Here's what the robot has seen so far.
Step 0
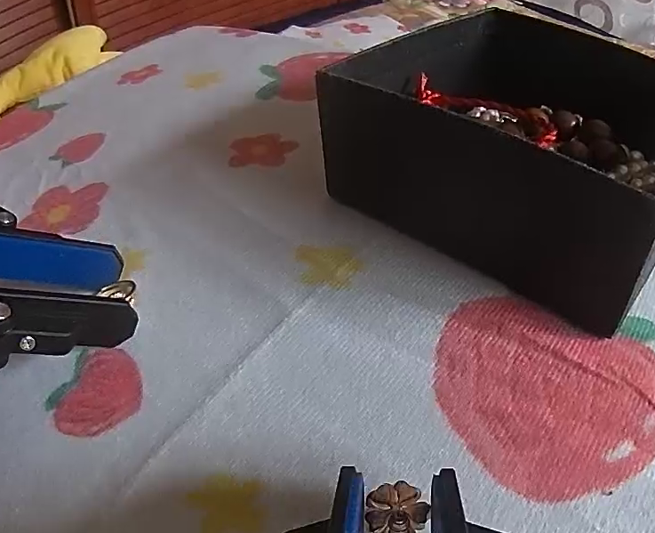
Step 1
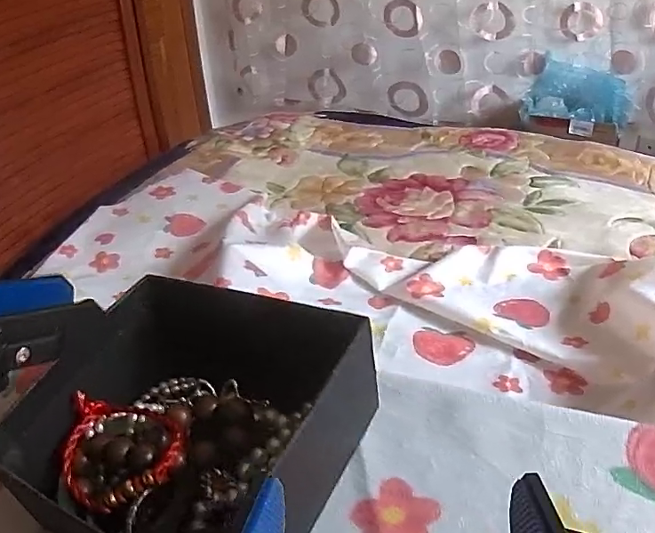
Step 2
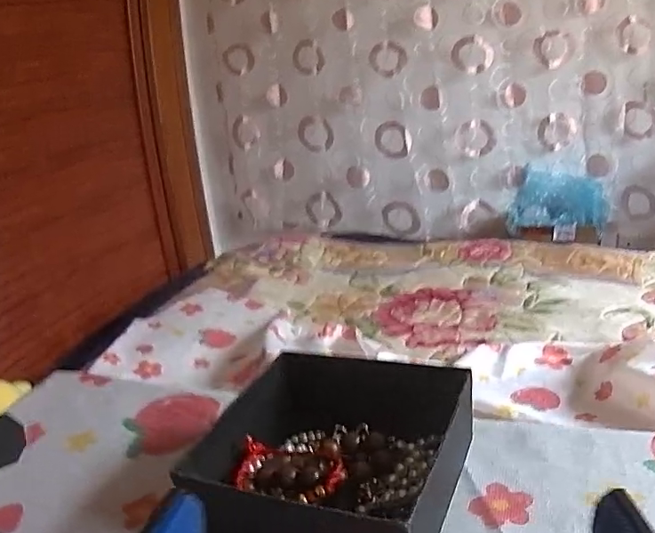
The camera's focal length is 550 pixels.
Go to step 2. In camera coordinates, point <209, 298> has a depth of 1.226 m.
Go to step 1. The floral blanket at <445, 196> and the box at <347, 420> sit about 0.896 m from each other.
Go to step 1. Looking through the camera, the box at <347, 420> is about 0.214 m away.
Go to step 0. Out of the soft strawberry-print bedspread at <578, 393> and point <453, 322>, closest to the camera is the soft strawberry-print bedspread at <578, 393>.
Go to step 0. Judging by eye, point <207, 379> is 0.163 m from the camera.
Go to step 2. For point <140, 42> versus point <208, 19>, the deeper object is point <208, 19>.
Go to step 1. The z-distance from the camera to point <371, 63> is 1.993 m.
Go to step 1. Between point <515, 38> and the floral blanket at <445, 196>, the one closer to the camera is the floral blanket at <445, 196>.
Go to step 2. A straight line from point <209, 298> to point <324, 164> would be 1.153 m long.
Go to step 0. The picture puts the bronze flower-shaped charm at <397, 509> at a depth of 0.118 m.
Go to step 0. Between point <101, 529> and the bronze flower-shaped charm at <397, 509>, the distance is 0.081 m.
